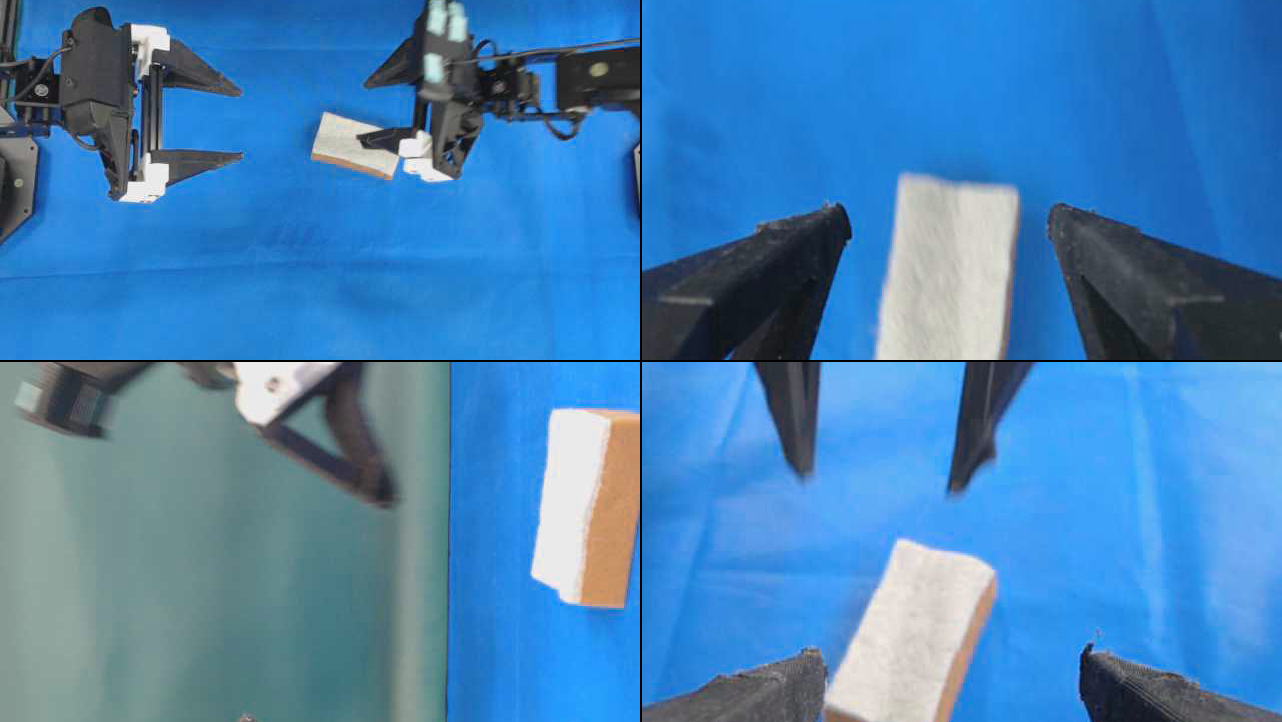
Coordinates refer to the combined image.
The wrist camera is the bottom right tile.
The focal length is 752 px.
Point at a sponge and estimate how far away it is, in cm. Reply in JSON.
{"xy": [912, 646], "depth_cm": 36.4}
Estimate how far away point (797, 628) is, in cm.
40.5
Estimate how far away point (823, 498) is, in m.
0.453
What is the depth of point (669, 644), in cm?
40.1
